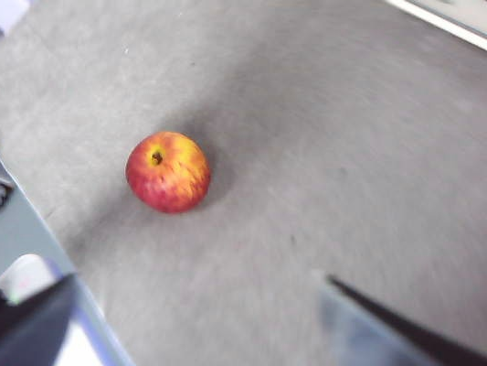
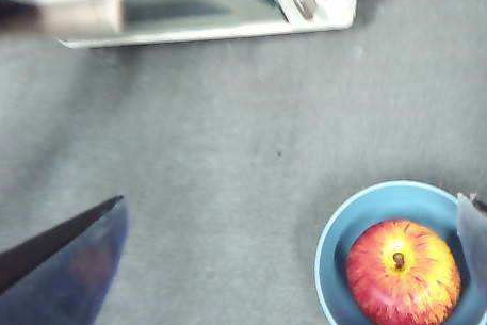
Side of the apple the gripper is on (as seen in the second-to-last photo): right
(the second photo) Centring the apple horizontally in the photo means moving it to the left.
